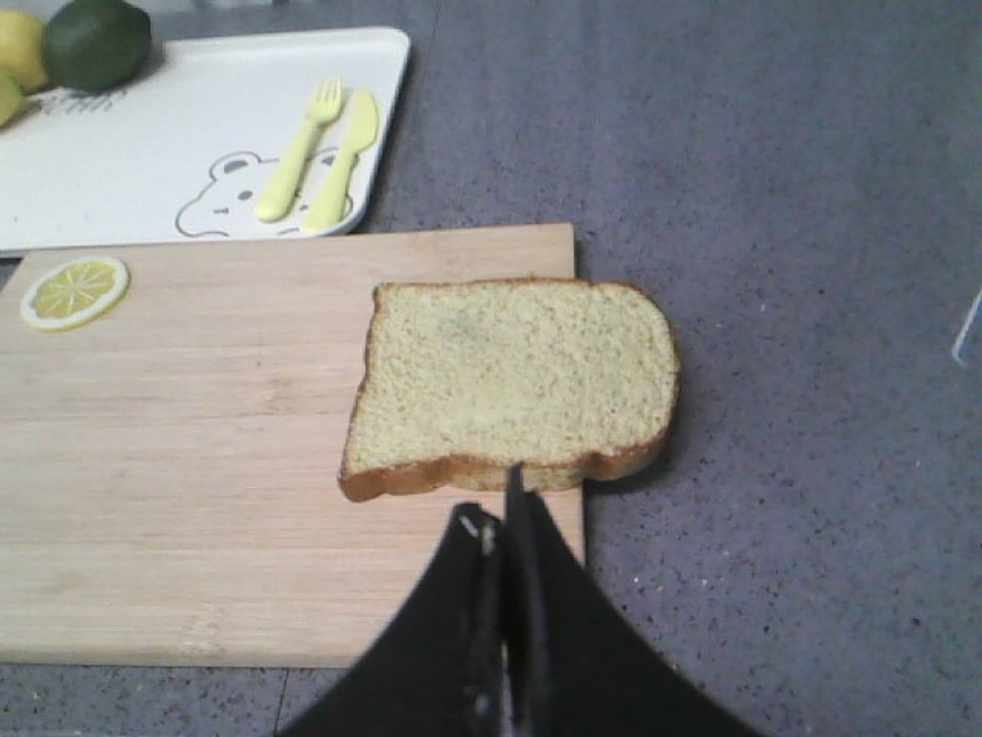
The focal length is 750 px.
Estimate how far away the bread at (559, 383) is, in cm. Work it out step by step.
True size ~ 13.9 cm
Edge pixels: (357, 392), (677, 379)
Apparent size = sqrt((677 - 357)**2 + (392 - 379)**2) = 320 px
Distance = focal length * true size / apparent size = 750 * 13.9 / 320 = 32.6 cm
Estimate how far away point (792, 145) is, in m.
0.469
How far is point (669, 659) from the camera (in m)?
0.275
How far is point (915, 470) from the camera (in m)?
0.313
